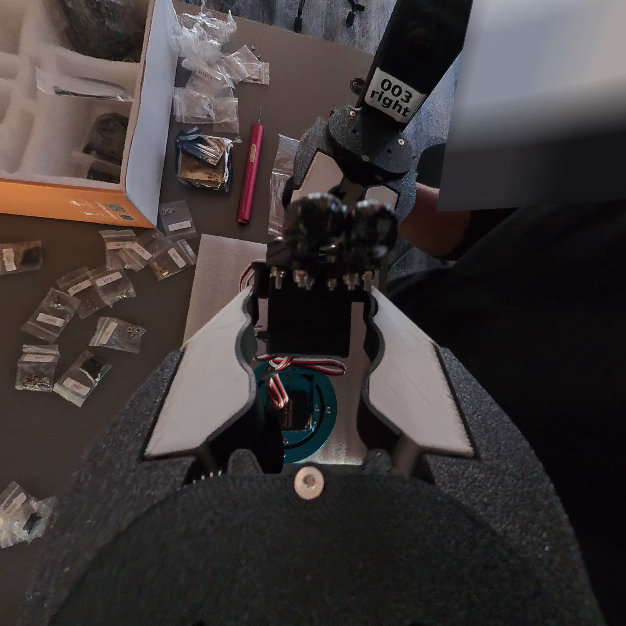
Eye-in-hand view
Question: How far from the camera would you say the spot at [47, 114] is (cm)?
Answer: 30.7 cm

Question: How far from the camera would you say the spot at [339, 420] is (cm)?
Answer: 39.1 cm

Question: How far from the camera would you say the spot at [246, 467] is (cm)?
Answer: 5.7 cm

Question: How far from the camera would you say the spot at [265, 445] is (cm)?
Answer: 27.9 cm

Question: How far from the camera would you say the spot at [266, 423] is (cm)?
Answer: 27.5 cm

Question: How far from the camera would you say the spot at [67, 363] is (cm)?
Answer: 33.9 cm

